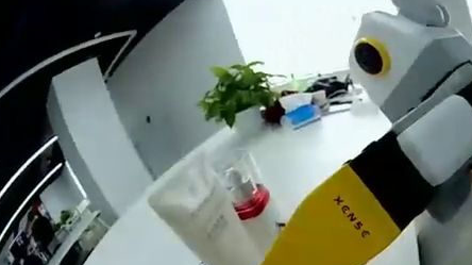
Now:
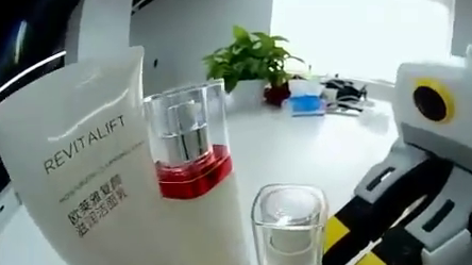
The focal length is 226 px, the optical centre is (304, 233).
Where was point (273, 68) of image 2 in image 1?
[261, 92]
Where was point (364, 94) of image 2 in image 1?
[350, 83]
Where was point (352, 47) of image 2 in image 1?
[322, 42]
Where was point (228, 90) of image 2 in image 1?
[230, 126]
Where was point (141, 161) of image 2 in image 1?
[228, 205]
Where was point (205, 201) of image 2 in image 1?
[263, 215]
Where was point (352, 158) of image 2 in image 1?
[353, 150]
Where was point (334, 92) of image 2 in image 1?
[322, 92]
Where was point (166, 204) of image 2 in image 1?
[244, 223]
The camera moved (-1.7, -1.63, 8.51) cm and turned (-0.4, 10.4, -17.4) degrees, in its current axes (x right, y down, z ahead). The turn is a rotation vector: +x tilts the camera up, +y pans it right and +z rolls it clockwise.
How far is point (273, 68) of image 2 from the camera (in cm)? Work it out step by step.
Same point in image 1: (261, 92)
Lens distortion: too large to triangulate
Depth ≈ 69.9 cm
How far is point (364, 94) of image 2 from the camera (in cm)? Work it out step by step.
Same point in image 1: (350, 83)
Lens distortion: too large to triangulate
Depth ≈ 119.5 cm
